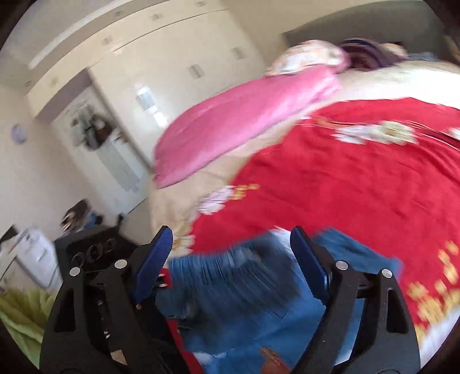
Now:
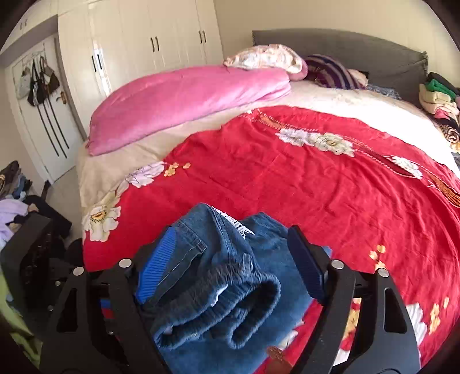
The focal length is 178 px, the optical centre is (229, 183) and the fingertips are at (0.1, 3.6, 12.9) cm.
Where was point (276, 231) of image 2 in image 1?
[346, 246]
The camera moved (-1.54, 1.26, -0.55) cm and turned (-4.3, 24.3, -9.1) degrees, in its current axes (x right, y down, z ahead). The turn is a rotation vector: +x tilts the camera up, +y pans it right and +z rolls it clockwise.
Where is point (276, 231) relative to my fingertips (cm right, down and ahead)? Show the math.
Match in image 1: (346, 246)
Lens distortion: too large to triangulate
Depth by eye ≈ 20.7 cm
Right of the camera ≈ 5.7 cm
Down from the camera ≈ 5.9 cm
Offset = (right, down, depth) - fingertips = (5.7, 5.9, 20.7) - (0.1, 3.6, 12.9) = (5.6, 2.3, 7.8) cm
Between the fingers? no
